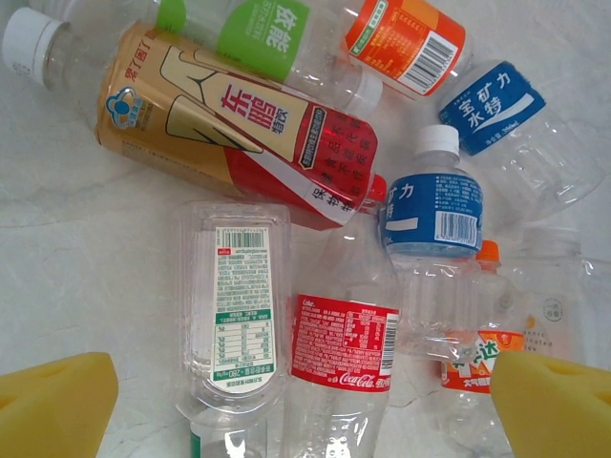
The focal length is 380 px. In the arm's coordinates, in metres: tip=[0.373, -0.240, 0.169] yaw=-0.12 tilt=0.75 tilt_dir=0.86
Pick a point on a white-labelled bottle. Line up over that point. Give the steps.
White-labelled bottle: at (234, 305)
Going straight down, the gripper lands at: (215, 334)
Gap right in the picture ~ 0.008 m
Gap up in the picture ~ 0.013 m
Picture right, in the arm's axes = (cos(yaw), sin(yaw)) = (cos(-0.12), sin(-0.12)) = (0.993, -0.120)
Picture up, in the arm's axes = (-sin(yaw), cos(yaw)) = (0.120, 0.993)
Move = gap right * picture right + gap up * picture up = 0.008 * (0.993, -0.120) + 0.013 * (0.120, 0.993) = (0.010, 0.012) m
Goal = tip + move = (0.373, -0.240) + (0.010, 0.012) = (0.383, -0.228) m
Distance to move = sqrt(0.010**2 + 0.012**2) = 0.016 m
Lined up before the move (within 0.02 m)? 0.016 < 0.02, so yes
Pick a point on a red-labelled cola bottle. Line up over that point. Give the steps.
Red-labelled cola bottle: at (344, 356)
Going straight down, the gripper lands at: (215, 334)
Gap right in the picture ~ 0.068 m
Gap up in the picture ~ -0.016 m
Picture right, in the arm's axes = (cos(yaw), sin(yaw)) = (cos(-0.12), sin(-0.12)) = (0.993, -0.120)
Picture up, in the arm's axes = (-sin(yaw), cos(yaw)) = (0.120, 0.993)
Move = gap right * picture right + gap up * picture up = 0.068 * (0.993, -0.120) + (-0.016) * (0.120, 0.993) = (0.066, -0.024) m
Goal = tip + move = (0.373, -0.240) + (0.066, -0.024) = (0.439, -0.264) m
Distance to move = sqrt(0.066**2 + (-0.024)**2) = 0.070 m
Lined up before the move (within 0.02 m)? 0.070 >= 0.02, so no
